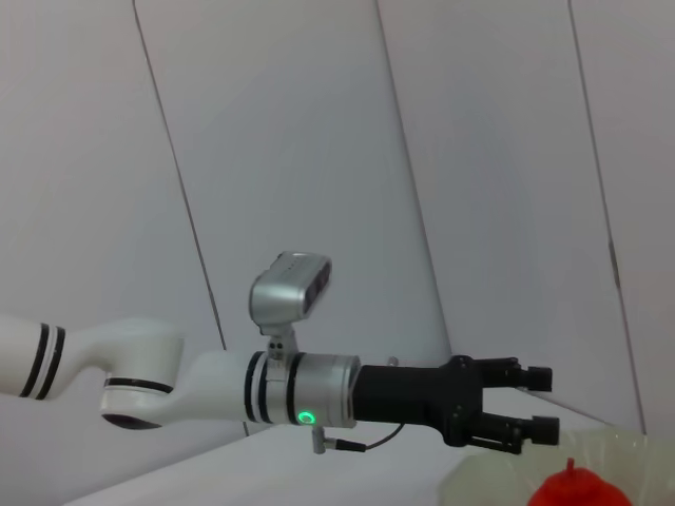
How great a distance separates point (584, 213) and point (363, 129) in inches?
15.52

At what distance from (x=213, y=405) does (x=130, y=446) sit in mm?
428

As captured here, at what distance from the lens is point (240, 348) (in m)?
0.914

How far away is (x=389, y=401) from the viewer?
1.598 ft

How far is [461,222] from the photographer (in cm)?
88.1

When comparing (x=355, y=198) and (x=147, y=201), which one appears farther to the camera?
(x=355, y=198)

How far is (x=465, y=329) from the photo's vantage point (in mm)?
954

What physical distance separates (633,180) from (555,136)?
10.5 cm

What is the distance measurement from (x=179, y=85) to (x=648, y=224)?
0.596 meters

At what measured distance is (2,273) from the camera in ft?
2.619

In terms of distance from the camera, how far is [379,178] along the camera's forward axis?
96.4 cm

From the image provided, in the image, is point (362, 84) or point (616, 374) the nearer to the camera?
point (616, 374)

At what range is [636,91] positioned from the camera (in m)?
0.552

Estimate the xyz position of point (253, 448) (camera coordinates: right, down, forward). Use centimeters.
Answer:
(-12.2, 26.0, 86.0)

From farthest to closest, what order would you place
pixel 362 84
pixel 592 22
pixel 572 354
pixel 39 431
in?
pixel 362 84, pixel 39 431, pixel 572 354, pixel 592 22

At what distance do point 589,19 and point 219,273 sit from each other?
558mm

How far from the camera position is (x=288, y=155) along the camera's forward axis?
912 mm

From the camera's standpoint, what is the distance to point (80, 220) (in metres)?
0.824

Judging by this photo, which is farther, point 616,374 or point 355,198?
point 355,198

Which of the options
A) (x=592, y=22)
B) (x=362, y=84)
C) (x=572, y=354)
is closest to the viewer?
(x=592, y=22)

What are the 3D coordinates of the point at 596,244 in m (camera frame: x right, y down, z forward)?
(0.253, -0.011, 0.648)

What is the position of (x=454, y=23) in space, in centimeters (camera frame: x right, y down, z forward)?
(13.1, -27.7, 77.1)

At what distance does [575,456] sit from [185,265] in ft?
1.781
